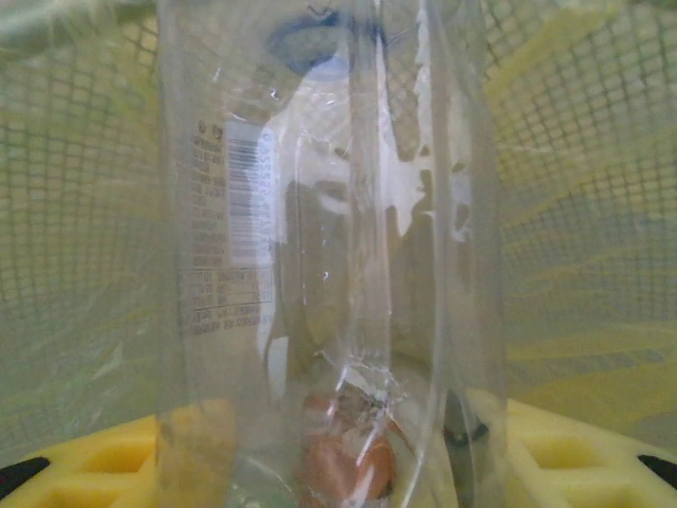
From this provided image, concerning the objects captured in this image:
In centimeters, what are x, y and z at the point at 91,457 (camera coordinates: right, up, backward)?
(-4.0, -3.3, -6.8)

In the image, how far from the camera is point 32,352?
0.394 feet

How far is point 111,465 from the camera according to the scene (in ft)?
0.235

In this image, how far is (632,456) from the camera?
6.1cm

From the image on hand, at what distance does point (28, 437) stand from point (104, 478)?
97 millimetres

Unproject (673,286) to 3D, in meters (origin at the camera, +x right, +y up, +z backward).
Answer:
(0.089, -0.008, -0.108)

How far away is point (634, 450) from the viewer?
2.46 inches

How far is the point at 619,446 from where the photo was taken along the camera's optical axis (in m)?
0.064

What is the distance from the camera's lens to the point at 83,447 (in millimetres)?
69

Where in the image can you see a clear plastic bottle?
(328, 265)

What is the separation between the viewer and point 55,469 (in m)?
0.063

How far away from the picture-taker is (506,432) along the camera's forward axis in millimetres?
69
